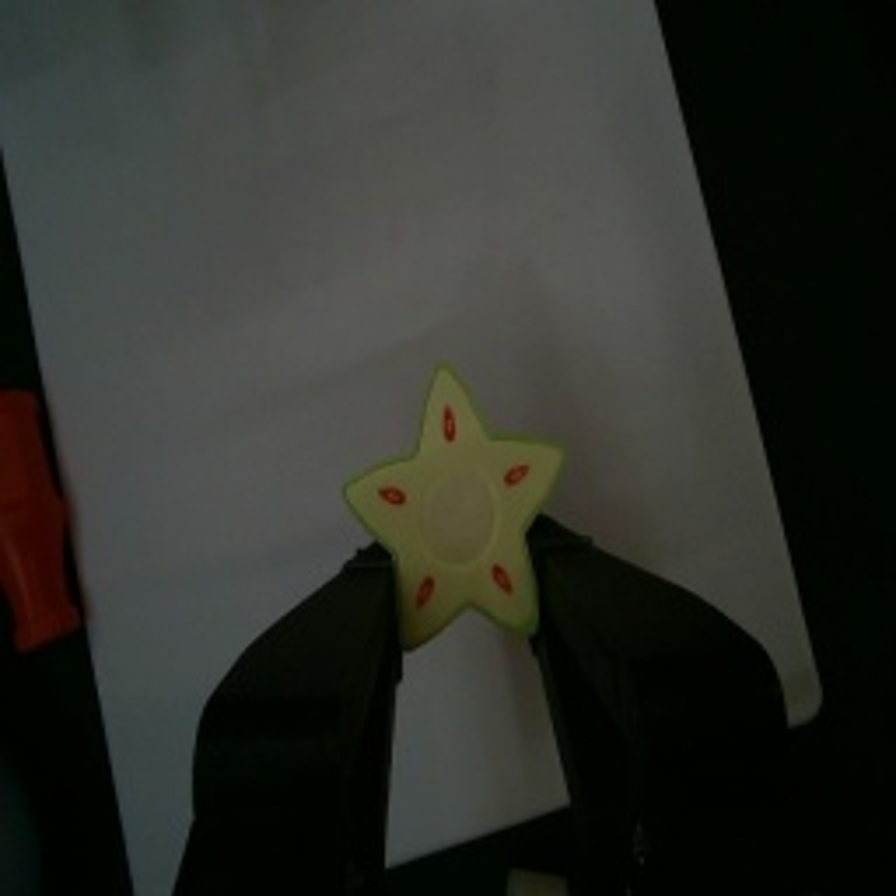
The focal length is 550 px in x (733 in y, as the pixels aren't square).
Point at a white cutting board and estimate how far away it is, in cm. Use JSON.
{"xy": [351, 211], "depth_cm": 22.2}
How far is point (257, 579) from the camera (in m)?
0.224
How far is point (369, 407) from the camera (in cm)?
22.1
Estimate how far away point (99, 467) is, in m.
0.229
